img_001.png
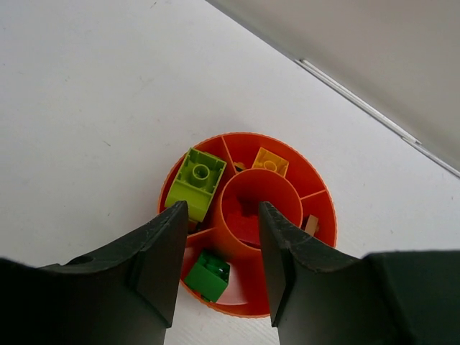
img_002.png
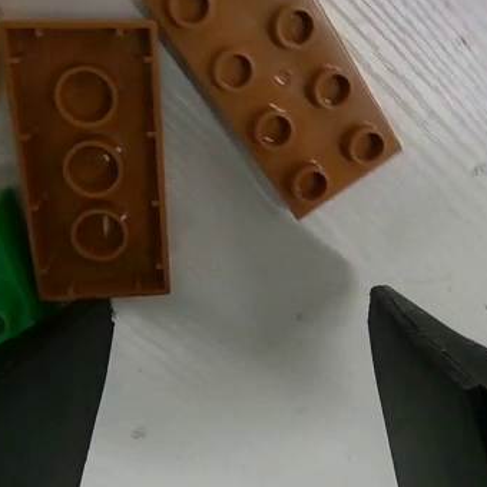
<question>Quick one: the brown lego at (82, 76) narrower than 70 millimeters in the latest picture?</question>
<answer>Yes.</answer>
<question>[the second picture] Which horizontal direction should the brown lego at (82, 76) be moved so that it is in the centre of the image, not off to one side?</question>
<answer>Right.</answer>
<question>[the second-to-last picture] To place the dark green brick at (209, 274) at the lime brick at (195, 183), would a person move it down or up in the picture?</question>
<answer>Up.</answer>
